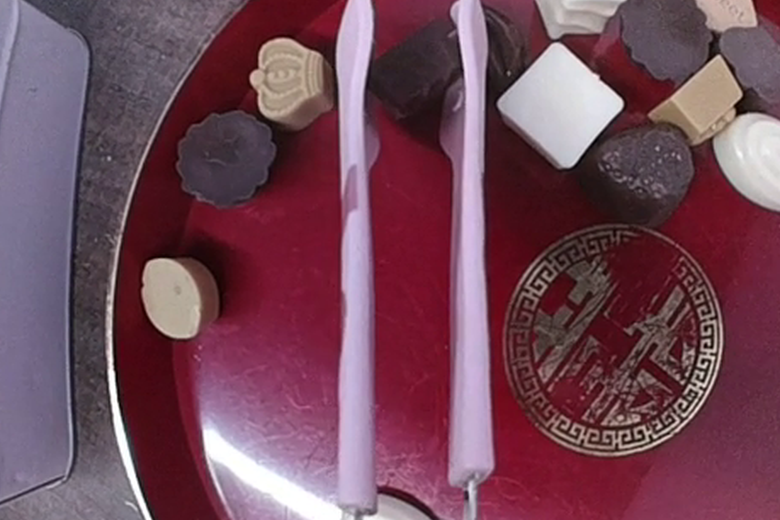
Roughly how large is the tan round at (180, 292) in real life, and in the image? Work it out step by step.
Actual span ≈ 2.4 cm
Edges: (180, 257), (180, 339)
Span in pixels = 339 − 257 = 82 px
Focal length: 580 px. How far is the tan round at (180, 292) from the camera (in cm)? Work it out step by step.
Depth = focal length × actual span ÷ span in pixels = 580 × 2.4 ÷ 82 = 17.0 cm
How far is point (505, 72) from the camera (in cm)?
16.6
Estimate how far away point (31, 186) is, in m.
0.162
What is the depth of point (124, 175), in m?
0.186
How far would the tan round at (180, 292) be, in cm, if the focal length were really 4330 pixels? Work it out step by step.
Depth = focal length × actual span ÷ span in pixels = 4330 × 2.4 ÷ 82 = 126.7 cm
